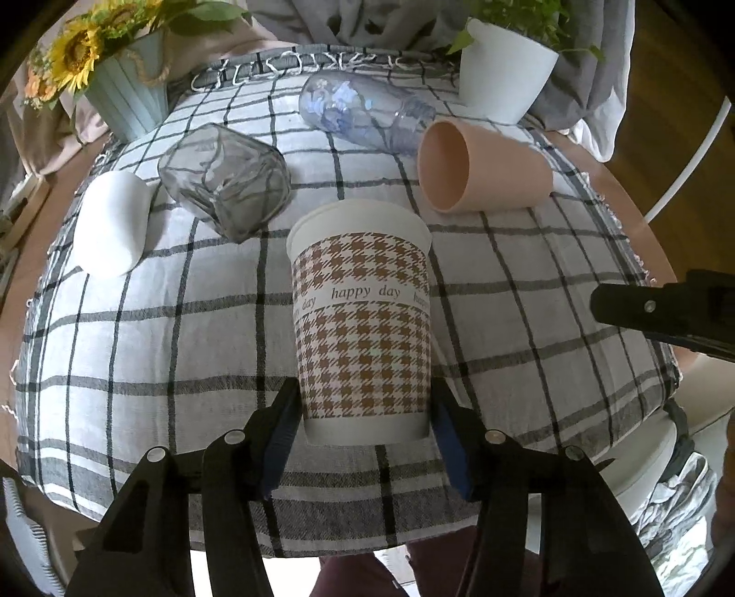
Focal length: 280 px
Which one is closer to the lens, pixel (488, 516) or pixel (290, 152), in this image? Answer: Pixel (488, 516).
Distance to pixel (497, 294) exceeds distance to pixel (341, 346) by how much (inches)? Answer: 3.3 in.
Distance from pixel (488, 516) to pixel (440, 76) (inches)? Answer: 22.8 in.
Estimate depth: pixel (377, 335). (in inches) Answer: 3.8 in.
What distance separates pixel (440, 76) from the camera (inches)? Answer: 14.3 in.
